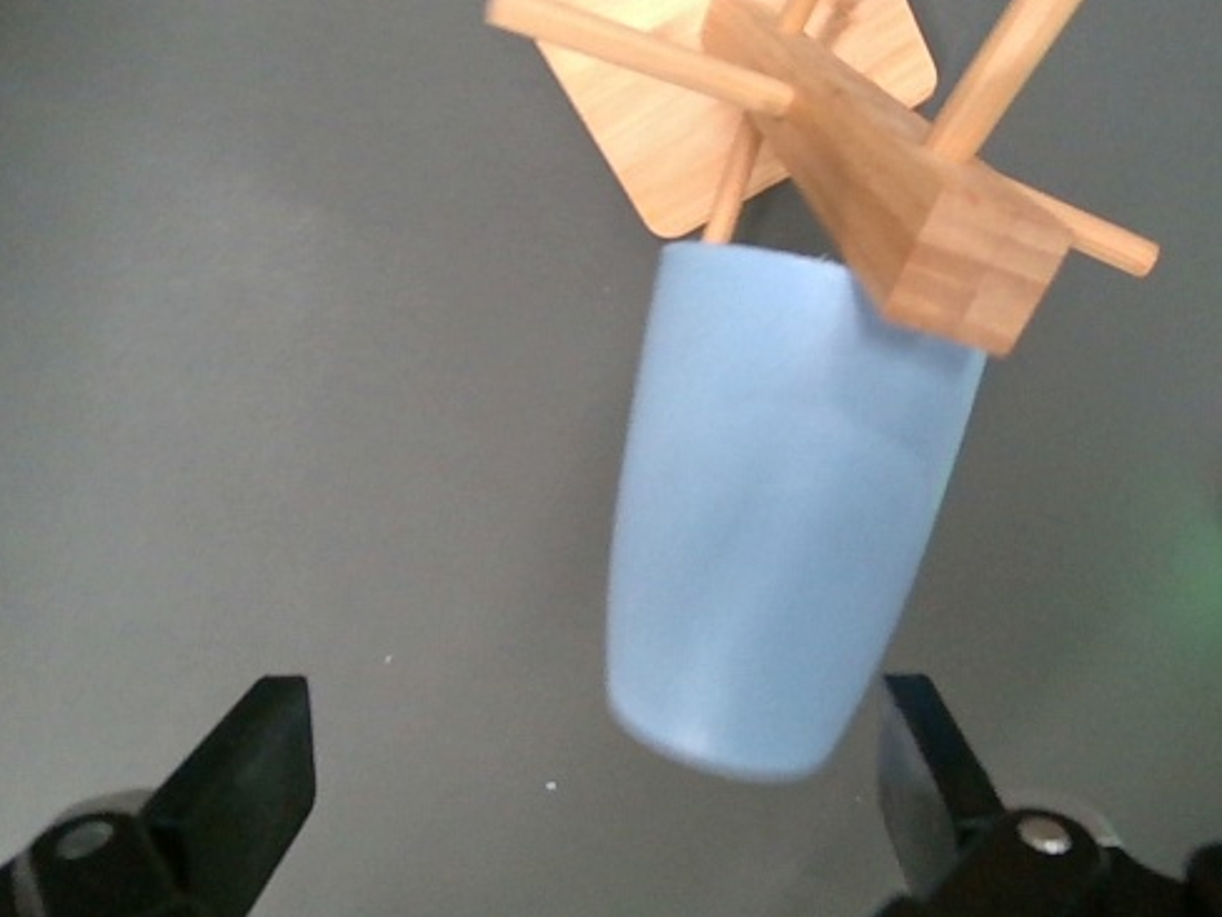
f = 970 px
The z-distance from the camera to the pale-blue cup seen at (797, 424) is 196 mm.
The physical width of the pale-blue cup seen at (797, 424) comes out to 68 mm.
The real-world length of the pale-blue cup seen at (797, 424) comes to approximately 113 mm.
